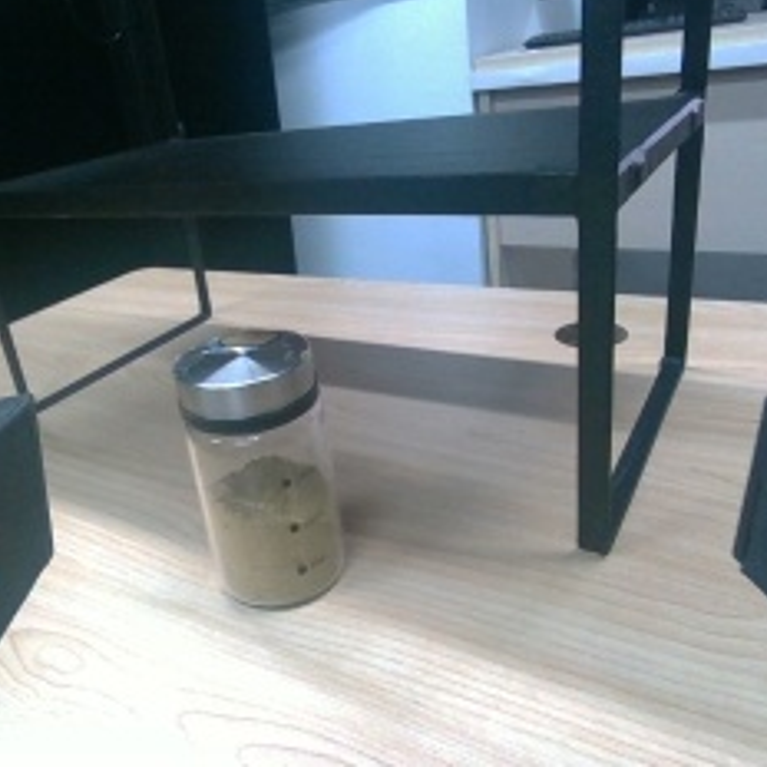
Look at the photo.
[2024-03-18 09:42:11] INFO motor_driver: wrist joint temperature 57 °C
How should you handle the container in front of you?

Grip it gently around its sides and keep it upright, since it may be glass and its contents could spill.

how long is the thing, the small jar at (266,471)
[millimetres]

152 millimetres

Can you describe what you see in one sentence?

A clear jar with a metal lid, partly filled with a tan powder, stands on a light wood-grain surface in front of a black shelf.

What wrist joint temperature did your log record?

The log recorded a wrist joint temperature of 57 °C.

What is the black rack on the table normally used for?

It is normally used for holding or storing things on its raised shelf.

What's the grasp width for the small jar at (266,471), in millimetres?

69 millimetres

